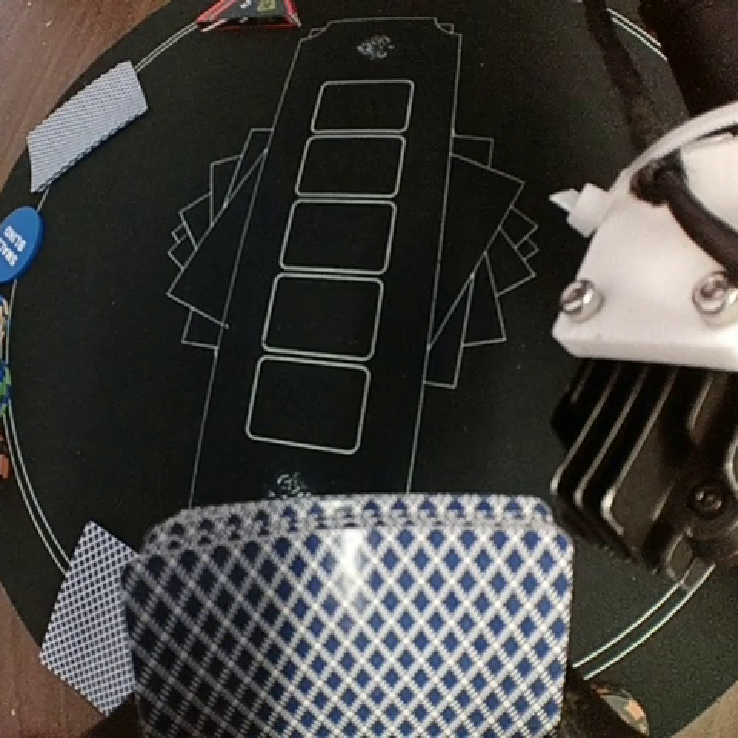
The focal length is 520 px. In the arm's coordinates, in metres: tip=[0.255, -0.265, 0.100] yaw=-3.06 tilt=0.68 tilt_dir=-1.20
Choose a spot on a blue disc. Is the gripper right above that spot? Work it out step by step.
Blue disc: pixel (16, 242)
Spot straight below the gripper: (365, 652)
Gap right in the image ≈ -0.227 m
Gap up in the image ≈ 0.167 m
Image right, in the arm's axes = (cos(yaw), sin(yaw)) = (cos(-3.06), sin(-3.06)) = (-0.997, -0.082)
Image up, in the arm's axes = (-sin(yaw), cos(yaw)) = (0.082, -0.997)
Move = gap right · image right + gap up · image up = -0.227 · (-0.997, -0.082) + 0.167 · (0.082, -0.997) = (0.240, -0.148) m
New position = tip + move = (0.255, -0.265) + (0.240, -0.148) = (0.495, -0.413) m
Length of the move = √(0.240² + (-0.148)²) = 0.282 m
Lined up (within 0.02 m)? 0.282 ≥ 0.02, so no
